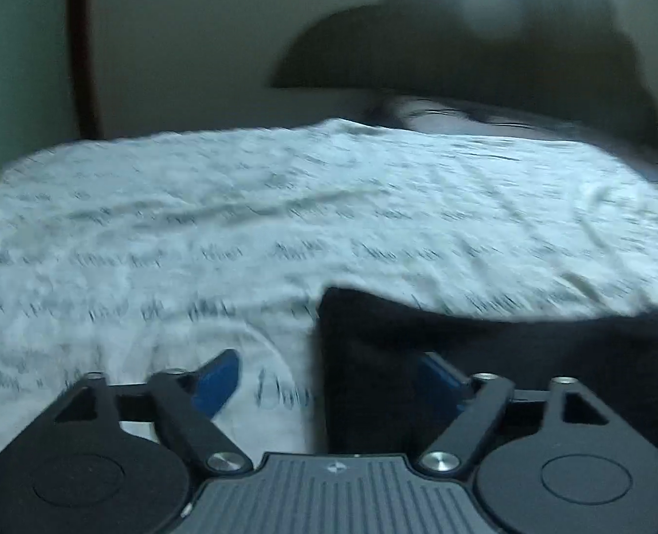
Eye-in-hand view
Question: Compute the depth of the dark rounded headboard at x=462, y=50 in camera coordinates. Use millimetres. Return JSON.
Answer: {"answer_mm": 1082}

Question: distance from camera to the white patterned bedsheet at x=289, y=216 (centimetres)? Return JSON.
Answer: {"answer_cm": 32.2}

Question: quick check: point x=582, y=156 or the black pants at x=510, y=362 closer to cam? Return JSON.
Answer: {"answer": "black pants at x=510, y=362"}

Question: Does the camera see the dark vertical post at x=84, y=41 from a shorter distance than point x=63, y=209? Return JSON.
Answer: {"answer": false}

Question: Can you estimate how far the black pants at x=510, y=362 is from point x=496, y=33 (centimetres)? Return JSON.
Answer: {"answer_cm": 136.1}

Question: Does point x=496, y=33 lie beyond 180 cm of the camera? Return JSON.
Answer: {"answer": false}

